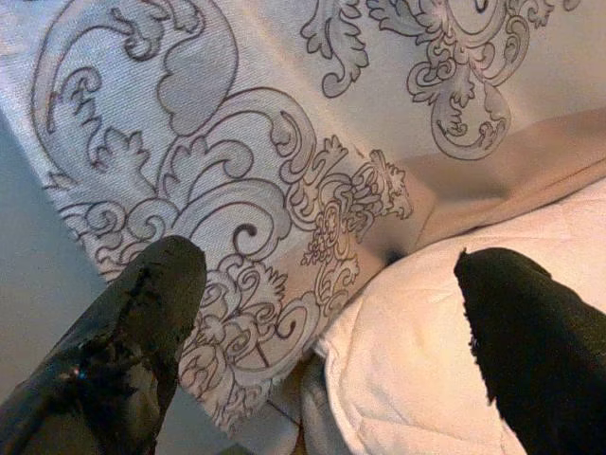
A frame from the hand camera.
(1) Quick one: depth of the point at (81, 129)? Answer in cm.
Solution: 18.7 cm.
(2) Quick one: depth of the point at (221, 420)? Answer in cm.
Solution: 25.7 cm.
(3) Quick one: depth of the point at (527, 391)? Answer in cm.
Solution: 7.2 cm.
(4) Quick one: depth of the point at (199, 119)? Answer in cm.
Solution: 20.7 cm.
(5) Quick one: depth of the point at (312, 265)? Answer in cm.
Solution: 26.3 cm.
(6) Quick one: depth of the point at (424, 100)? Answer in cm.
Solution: 30.7 cm.
